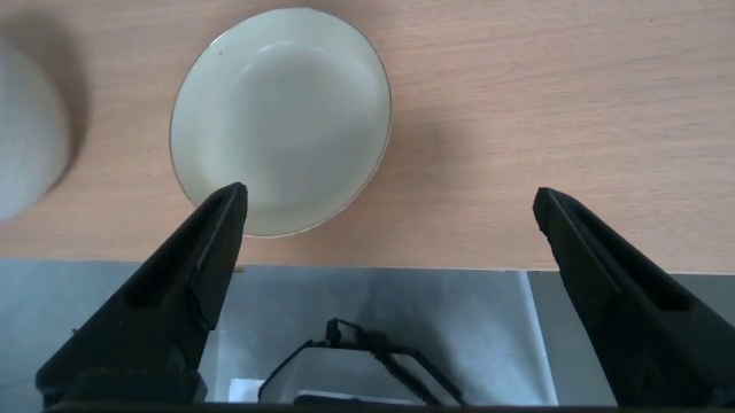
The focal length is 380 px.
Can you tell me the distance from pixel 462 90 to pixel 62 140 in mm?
257

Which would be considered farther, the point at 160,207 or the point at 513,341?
the point at 513,341

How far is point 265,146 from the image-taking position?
22.6 cm

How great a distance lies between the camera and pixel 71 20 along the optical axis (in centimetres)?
28.4

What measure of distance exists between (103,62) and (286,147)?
163 mm

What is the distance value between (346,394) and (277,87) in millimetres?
646

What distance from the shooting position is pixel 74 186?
0.813 ft

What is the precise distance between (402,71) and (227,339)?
3.410 feet

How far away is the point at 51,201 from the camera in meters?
0.249

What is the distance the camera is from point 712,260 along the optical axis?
0.556 ft

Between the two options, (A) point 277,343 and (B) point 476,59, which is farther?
(A) point 277,343

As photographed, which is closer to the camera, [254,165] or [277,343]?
[254,165]

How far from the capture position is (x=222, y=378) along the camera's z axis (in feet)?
3.444

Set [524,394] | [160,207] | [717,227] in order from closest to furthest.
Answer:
[717,227] → [160,207] → [524,394]

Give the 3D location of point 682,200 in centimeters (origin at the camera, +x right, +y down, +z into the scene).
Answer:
(15.0, -0.2, 17.7)

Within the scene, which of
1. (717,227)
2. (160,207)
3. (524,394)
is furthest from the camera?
(524,394)

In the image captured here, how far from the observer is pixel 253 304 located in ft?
3.452

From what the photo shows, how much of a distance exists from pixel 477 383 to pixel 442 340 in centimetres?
12.3

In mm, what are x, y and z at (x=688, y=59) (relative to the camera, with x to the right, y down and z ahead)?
(164, -74, 191)

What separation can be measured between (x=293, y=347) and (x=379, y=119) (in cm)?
93.2

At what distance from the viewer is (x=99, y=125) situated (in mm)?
255

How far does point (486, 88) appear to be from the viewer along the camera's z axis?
0.208m

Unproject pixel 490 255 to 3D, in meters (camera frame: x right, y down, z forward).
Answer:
(0.063, 0.026, 0.189)
